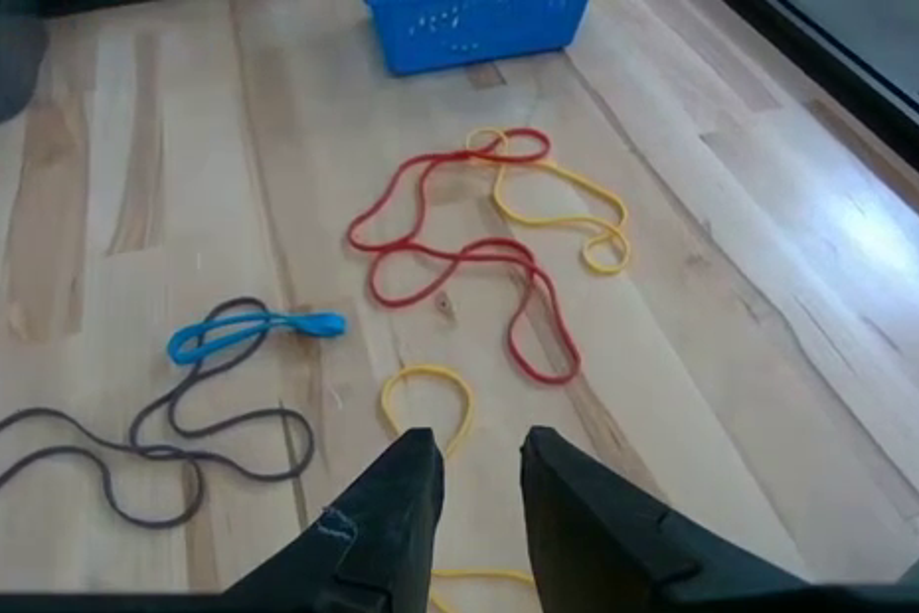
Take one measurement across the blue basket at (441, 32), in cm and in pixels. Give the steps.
Actual size ≈ 12.8 cm
Edges: (380, 37), (572, 37)
Apparent size = 572 - 380 = 192 px
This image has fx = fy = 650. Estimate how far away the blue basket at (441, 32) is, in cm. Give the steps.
Depth = focal length · actual size / apparent size = 650 · 12.8 / 192 = 43.3 cm
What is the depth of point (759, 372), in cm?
27.9
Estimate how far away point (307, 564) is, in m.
0.06
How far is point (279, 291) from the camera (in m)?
0.32
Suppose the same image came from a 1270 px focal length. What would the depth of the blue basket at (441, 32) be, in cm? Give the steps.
Depth = focal length · actual size / apparent size = 1270 · 12.8 / 192 = 84.7 cm
